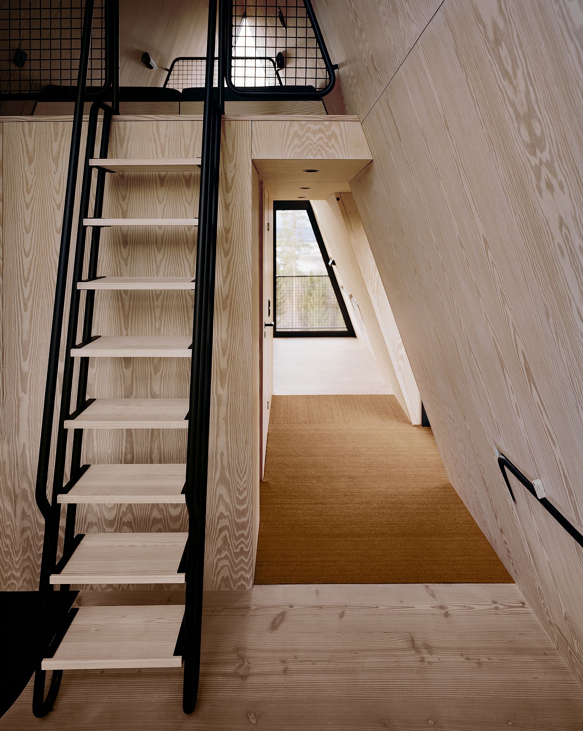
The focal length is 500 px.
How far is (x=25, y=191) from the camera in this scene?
2330mm

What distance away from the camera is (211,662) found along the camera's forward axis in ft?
6.71

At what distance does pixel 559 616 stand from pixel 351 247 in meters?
3.86

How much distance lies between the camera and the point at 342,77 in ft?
8.84

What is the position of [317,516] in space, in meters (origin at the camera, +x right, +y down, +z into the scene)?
(0.17, 0.98, 3.23)

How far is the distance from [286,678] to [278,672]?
46 mm

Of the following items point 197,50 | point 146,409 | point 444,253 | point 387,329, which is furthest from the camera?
point 197,50

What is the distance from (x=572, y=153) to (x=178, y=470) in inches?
72.3

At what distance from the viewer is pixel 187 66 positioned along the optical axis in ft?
21.1

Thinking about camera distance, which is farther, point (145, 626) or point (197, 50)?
point (197, 50)

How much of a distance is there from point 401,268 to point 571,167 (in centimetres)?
166

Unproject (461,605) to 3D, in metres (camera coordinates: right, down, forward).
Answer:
(0.81, 1.14, 2.37)

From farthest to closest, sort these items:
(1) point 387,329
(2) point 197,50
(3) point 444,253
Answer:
(2) point 197,50 → (1) point 387,329 → (3) point 444,253

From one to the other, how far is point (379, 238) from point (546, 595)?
1942mm

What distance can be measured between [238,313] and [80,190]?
0.96 meters

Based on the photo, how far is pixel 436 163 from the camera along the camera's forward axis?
158 centimetres

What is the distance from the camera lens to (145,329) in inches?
96.0

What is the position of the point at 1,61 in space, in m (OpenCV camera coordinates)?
(-1.95, -2.04, 3.35)

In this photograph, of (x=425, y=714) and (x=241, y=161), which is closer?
(x=425, y=714)

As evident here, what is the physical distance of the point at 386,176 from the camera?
2.22 meters

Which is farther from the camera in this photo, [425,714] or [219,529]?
[219,529]

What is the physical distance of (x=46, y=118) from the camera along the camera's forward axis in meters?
2.27

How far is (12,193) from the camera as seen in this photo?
7.63 feet
